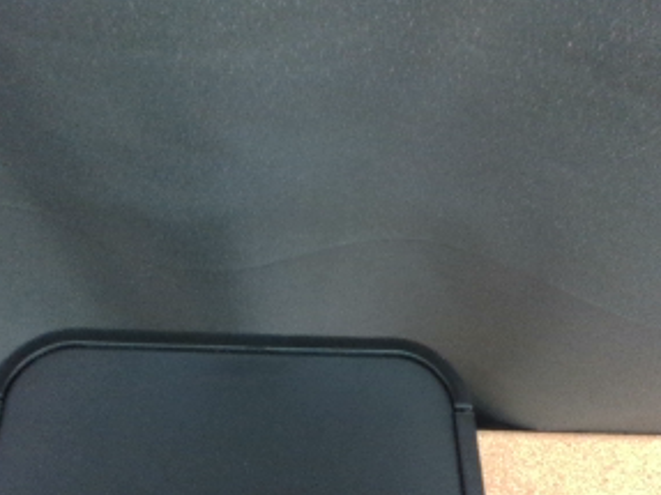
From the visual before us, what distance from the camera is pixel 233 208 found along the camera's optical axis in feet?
0.979

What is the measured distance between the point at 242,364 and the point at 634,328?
0.820 feet

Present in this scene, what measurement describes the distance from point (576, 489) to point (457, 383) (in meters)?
0.356

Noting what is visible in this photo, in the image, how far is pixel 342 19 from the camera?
0.223 meters

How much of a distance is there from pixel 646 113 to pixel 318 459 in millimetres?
166

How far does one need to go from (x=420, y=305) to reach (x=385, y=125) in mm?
151

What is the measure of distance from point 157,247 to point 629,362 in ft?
0.864

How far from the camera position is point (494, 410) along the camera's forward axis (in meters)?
0.496

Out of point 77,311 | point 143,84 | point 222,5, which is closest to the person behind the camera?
point 222,5

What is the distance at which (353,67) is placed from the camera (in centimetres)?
24.0

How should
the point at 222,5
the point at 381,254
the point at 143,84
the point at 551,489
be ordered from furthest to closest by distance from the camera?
the point at 551,489 > the point at 381,254 > the point at 143,84 > the point at 222,5

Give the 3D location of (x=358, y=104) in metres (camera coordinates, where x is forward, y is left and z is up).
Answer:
(0.255, -0.010, 0.052)

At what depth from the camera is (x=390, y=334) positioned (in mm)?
421

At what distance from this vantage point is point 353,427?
17.4cm

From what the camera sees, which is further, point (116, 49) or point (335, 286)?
point (335, 286)

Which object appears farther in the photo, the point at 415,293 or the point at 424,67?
the point at 415,293

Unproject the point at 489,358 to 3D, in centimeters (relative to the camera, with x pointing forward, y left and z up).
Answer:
(43.5, -9.8, -6.8)

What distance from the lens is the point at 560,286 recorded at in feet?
1.135

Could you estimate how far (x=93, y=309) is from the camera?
0.391 meters

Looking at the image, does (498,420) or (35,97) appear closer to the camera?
(35,97)

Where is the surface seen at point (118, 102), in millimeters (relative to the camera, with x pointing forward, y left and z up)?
(246, 73, 50)

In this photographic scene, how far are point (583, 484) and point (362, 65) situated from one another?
374 millimetres

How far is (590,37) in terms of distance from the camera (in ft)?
0.742
